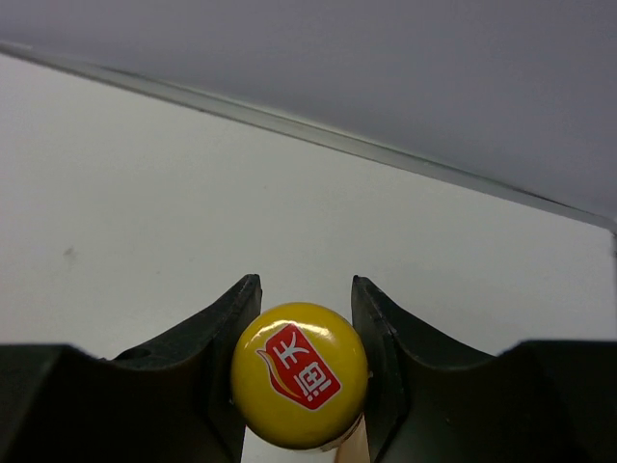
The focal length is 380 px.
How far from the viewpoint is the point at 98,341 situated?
0.387 metres

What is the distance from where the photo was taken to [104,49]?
1.895 ft

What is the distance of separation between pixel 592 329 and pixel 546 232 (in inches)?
4.81

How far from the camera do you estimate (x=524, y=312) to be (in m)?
0.422

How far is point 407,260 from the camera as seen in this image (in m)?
0.447

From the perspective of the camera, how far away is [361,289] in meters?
0.124

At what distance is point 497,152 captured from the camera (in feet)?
1.589

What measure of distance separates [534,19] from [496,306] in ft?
0.948

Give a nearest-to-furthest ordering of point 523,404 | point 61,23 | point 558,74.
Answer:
point 523,404
point 558,74
point 61,23

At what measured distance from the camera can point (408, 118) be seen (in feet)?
1.606

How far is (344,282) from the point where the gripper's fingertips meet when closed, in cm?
28.7

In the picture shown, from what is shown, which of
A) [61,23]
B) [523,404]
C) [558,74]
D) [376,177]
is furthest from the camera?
[61,23]

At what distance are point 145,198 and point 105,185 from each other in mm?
57

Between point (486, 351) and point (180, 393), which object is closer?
point (180, 393)

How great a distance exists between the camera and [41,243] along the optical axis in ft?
1.439

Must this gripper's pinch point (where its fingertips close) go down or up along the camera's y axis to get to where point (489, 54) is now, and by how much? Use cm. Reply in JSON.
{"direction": "up", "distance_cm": 20.0}

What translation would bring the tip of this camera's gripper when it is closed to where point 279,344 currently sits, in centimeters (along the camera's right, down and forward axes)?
(-0.6, 0.5, -6.3)

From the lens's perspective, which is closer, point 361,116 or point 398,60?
point 398,60

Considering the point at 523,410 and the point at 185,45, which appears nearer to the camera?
the point at 523,410

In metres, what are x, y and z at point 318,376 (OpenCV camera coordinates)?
(0.003, 0.032, 0.083)

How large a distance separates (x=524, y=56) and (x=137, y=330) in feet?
1.581

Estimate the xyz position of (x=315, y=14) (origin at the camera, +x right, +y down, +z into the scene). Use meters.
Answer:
(0.012, -0.235, 0.412)

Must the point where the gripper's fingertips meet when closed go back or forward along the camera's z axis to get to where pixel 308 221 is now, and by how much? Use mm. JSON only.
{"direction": "forward", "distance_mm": 318}

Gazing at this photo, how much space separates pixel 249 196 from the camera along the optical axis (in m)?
0.482

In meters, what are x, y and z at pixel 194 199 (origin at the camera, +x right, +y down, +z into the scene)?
(-0.139, -0.039, 0.477)

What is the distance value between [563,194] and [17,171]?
719mm

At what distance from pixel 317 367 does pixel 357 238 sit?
38.0 cm
